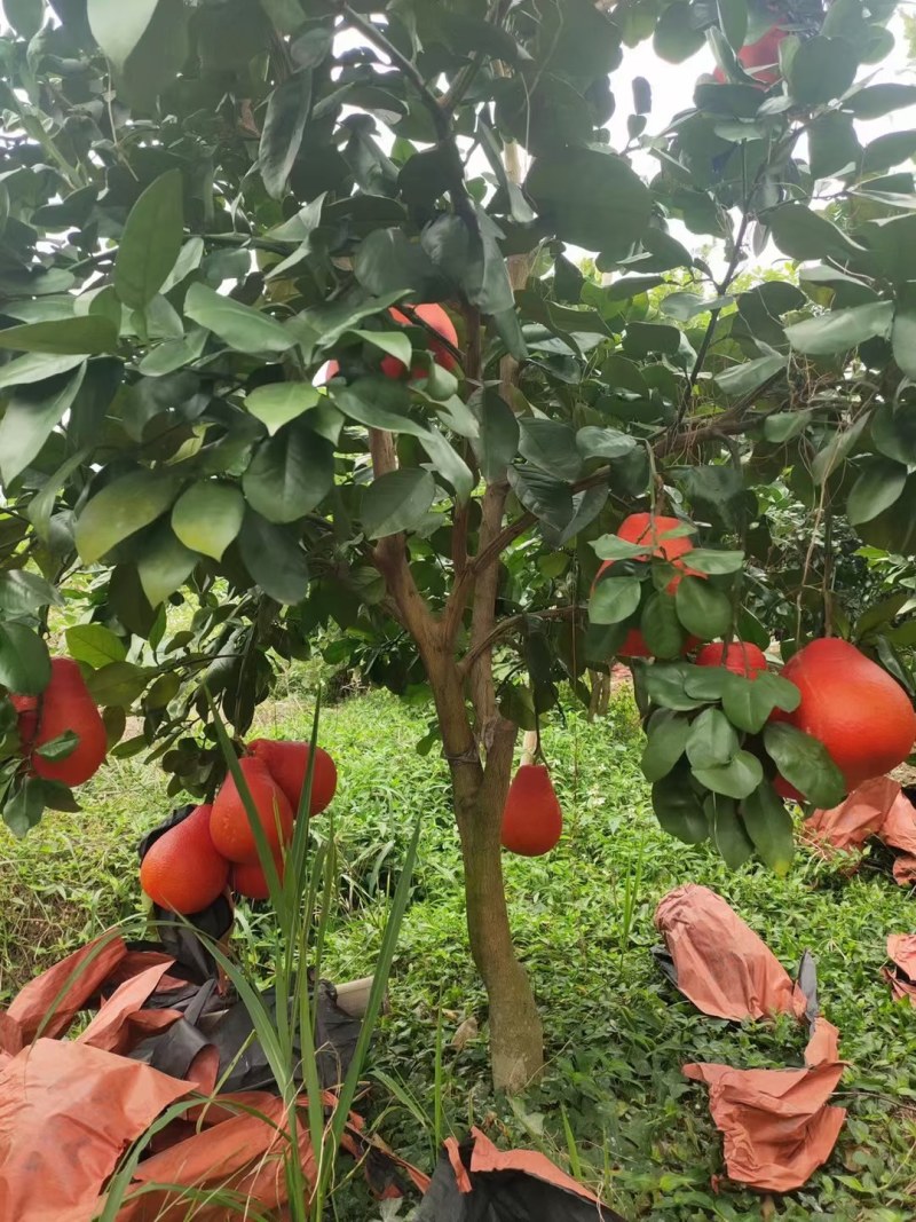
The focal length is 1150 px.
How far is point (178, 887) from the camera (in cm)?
191.4
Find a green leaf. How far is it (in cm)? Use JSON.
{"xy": [150, 241], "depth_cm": 110.3}
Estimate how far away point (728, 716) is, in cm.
134.0
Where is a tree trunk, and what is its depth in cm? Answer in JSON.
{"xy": [496, 915], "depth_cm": 213.3}
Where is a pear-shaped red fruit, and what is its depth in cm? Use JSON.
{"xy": [60, 719], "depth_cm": 155.3}
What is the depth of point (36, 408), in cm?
114.1
